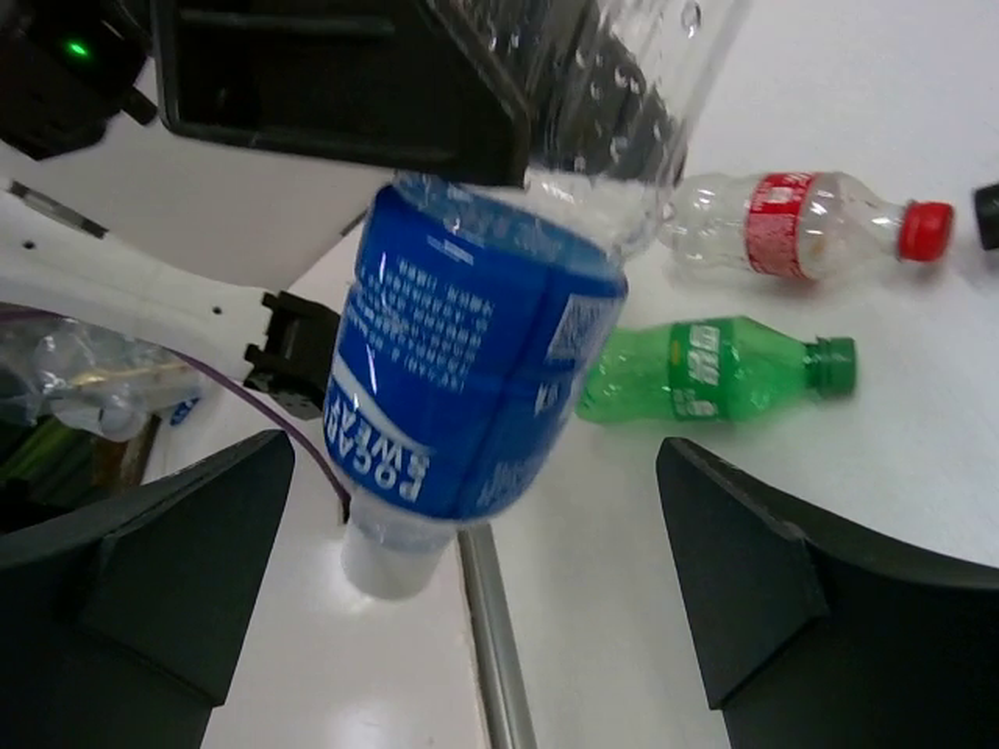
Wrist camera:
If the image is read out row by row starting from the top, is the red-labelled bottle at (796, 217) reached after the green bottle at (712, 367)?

no

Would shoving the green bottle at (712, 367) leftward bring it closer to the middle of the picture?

yes

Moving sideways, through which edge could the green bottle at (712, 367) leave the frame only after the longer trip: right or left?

left

